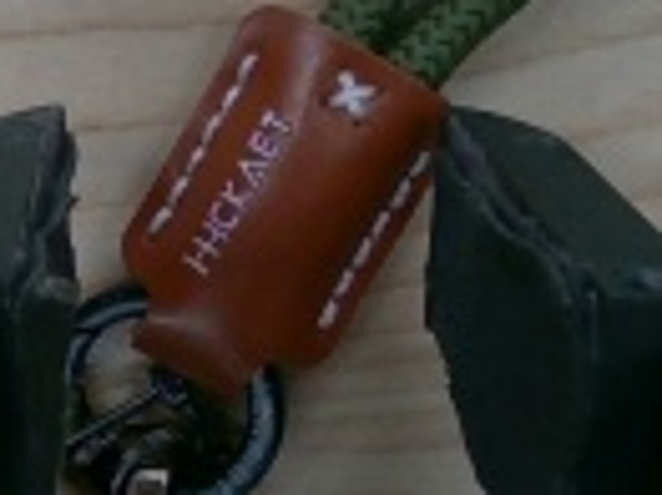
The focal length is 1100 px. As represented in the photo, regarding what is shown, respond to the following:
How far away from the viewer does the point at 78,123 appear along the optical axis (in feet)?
0.390

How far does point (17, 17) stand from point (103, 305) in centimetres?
3.3

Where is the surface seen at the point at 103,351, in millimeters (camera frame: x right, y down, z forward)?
(-26, 12, 125)

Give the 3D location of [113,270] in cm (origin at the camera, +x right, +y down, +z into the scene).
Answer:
(-2.5, 0.3, 12.4)

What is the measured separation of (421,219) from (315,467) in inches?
1.26

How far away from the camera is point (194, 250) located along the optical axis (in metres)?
0.112

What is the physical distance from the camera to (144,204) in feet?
0.374

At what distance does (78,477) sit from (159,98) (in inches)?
1.64

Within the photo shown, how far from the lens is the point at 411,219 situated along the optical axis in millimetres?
126

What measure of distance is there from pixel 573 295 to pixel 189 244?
1.84 inches

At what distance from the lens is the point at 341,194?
0.367 ft

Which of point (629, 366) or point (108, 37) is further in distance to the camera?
point (108, 37)

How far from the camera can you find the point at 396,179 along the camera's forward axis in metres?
0.114

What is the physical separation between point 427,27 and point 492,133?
0.042ft

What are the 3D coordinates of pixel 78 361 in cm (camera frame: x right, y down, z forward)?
(-2.9, 1.3, 12.4)

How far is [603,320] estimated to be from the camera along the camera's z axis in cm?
7.5

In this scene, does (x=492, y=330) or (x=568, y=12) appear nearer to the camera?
(x=492, y=330)

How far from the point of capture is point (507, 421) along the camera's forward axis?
0.087 metres

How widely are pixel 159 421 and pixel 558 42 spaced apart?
60 mm

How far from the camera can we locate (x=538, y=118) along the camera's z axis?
12.4 centimetres
